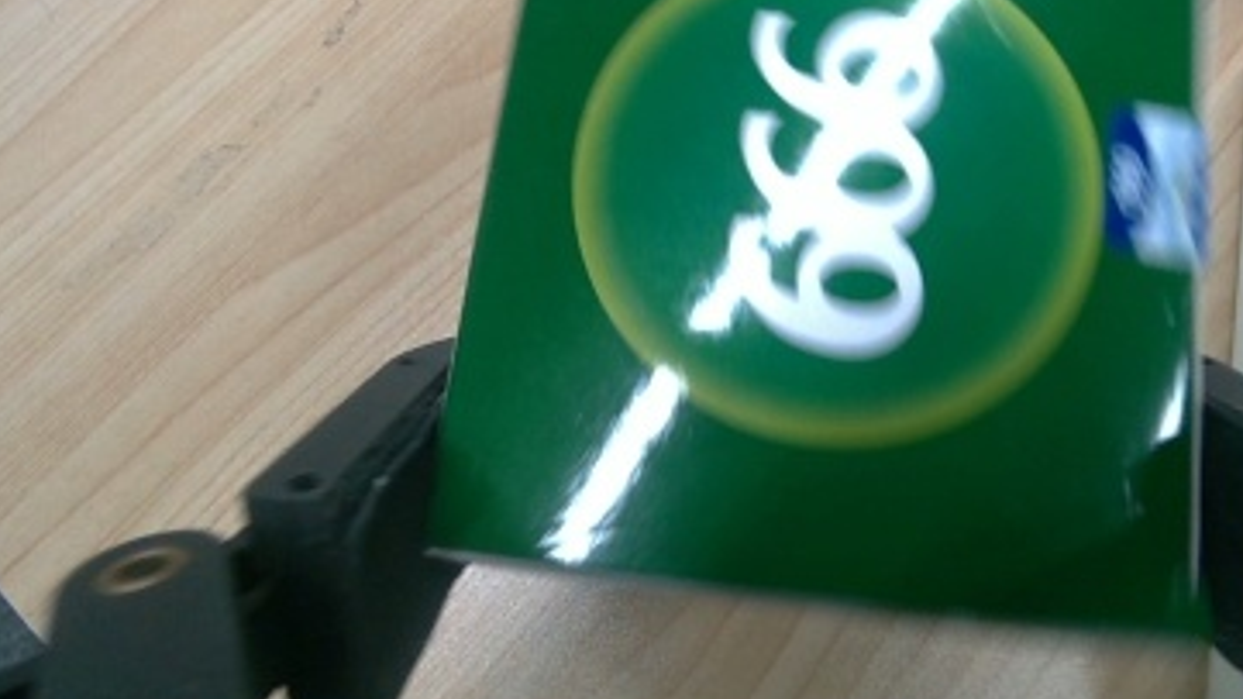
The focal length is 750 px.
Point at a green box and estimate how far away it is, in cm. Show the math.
Location: (824, 380)
Edges: (472, 267), (1195, 274)
Size in the image = √((1195 - 472)² + (274 - 267)²) = 723 px
Actual size ≈ 7.4 cm
Distance = focal length · actual size / size in the image = 750 · 7.4 / 723 = 7.7 cm
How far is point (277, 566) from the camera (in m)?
0.064
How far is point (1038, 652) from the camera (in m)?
0.140
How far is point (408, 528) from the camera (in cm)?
7.3
